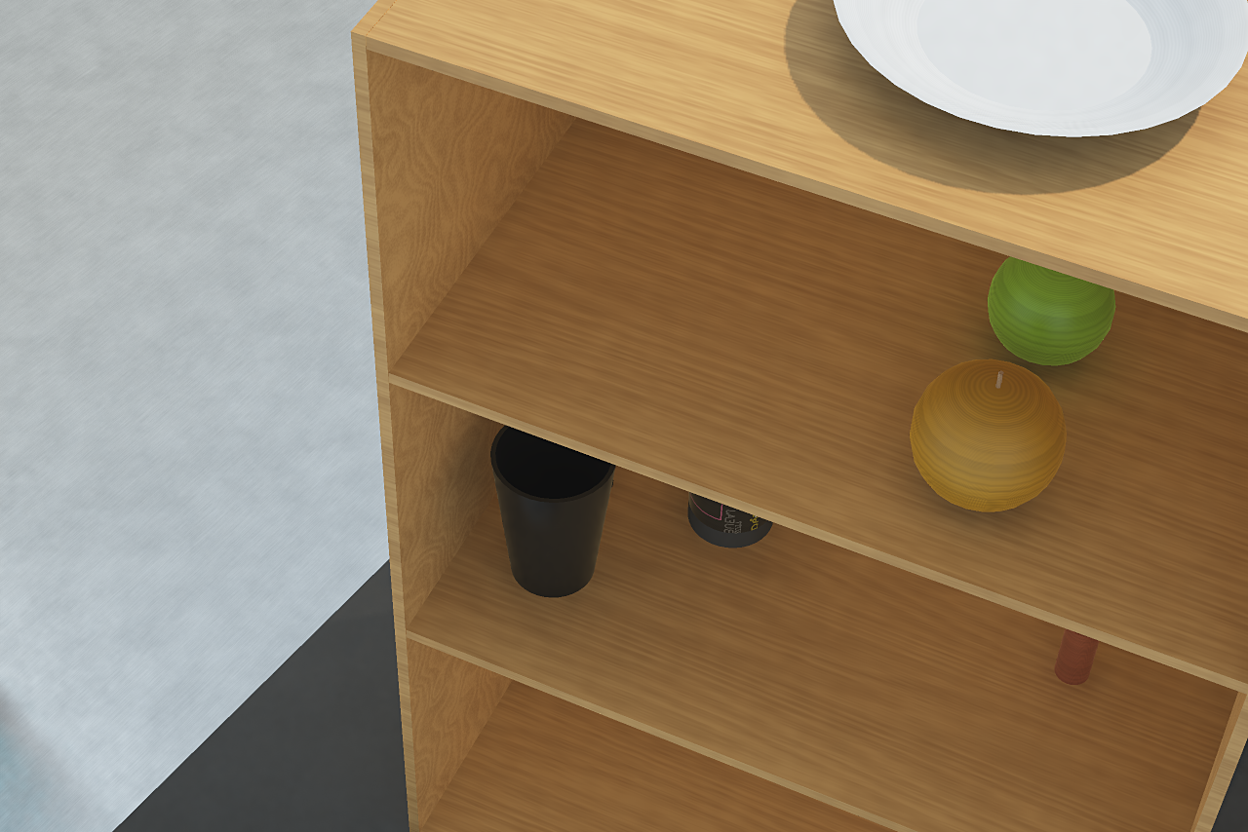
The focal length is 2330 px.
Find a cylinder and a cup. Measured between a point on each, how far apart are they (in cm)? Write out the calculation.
Cylinder: pixel (1075, 658), depth ≈ 140.6 cm
Cup: pixel (550, 527), depth ≈ 139.5 cm
Offset across the image ≈ 32.7 cm
Depth offset = 140.6 - 139.5 = 1.1 cm
Total distance = sqrt(offset across the image^2 + depth offset^2) = sqrt(32.7^2 + 1.1^2) = 32.7 cm
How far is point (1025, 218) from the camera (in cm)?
102.5
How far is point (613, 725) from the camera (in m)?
1.675
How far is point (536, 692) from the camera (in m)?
1.692
